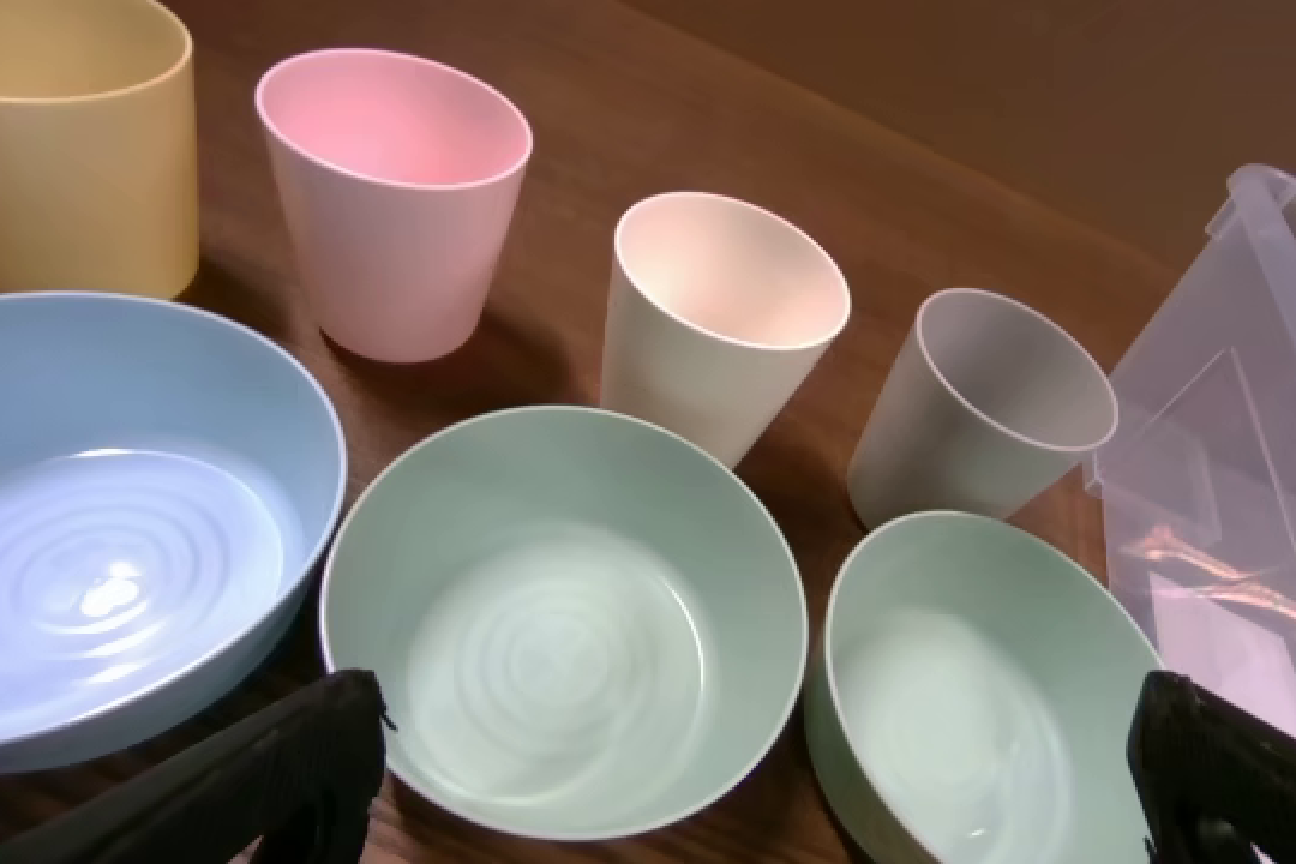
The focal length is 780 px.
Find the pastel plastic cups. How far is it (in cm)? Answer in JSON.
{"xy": [387, 195], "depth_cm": 21.5}
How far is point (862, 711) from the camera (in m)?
0.249
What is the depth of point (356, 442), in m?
0.254
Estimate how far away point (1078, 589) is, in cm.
26.2
